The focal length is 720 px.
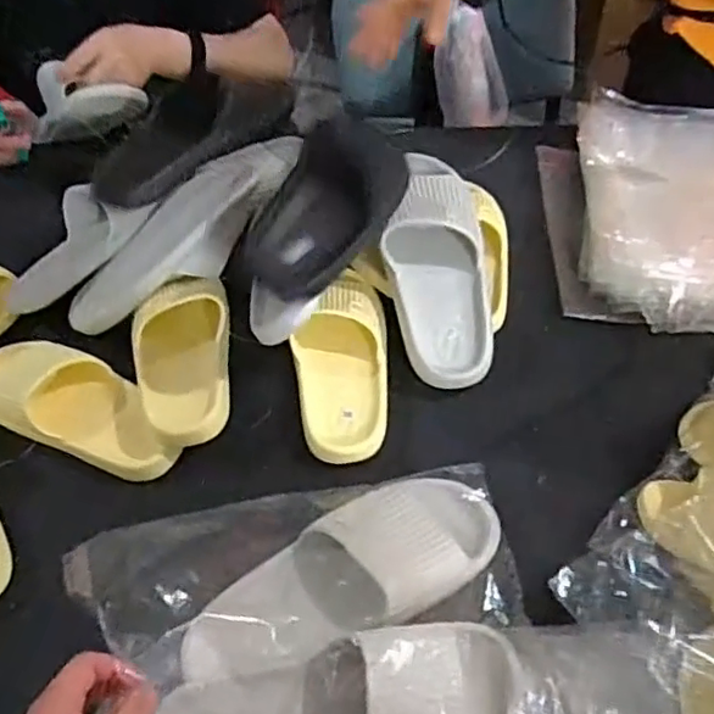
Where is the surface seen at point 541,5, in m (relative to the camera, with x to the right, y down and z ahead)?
(0.354, -0.673, 1.372)

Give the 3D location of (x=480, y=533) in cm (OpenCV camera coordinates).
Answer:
(10.9, 15.6, 63.3)

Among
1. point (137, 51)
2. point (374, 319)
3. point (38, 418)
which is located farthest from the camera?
point (137, 51)

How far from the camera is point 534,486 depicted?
2.250ft

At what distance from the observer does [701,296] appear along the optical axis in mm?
734

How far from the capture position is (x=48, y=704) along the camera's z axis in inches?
16.61

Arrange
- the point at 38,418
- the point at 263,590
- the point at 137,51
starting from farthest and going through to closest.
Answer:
the point at 137,51
the point at 38,418
the point at 263,590

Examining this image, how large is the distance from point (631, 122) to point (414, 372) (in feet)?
1.489

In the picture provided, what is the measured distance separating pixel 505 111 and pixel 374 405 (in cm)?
98.9

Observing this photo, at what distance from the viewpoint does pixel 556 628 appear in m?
0.595

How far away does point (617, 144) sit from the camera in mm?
877

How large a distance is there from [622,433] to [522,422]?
9.6cm

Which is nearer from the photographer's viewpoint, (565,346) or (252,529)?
(252,529)

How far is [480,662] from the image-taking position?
0.547m

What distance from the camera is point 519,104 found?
148.0cm

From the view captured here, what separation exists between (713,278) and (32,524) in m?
0.717

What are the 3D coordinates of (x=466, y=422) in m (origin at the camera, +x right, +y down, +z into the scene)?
(0.111, 0.066, 0.727)

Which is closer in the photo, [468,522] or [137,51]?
[468,522]

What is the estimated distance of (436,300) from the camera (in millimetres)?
756

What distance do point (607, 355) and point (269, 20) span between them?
0.721 metres

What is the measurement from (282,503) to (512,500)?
0.714 feet

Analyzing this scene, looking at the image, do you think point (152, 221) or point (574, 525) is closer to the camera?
point (574, 525)

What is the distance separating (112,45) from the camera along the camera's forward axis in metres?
0.863
